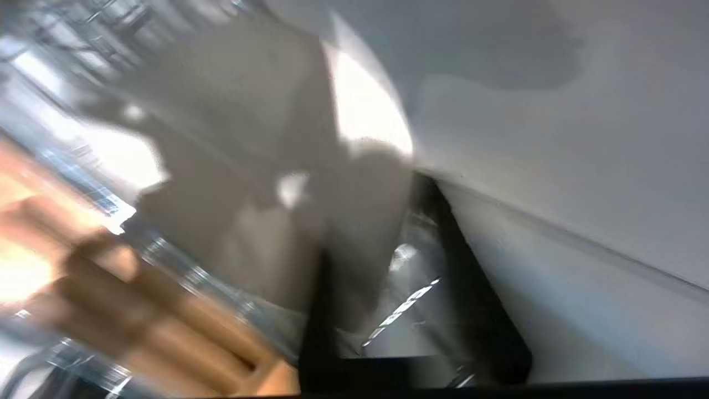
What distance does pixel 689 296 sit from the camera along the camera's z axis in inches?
8.27

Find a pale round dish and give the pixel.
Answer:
(249, 138)

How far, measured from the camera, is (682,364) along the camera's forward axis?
19.8cm
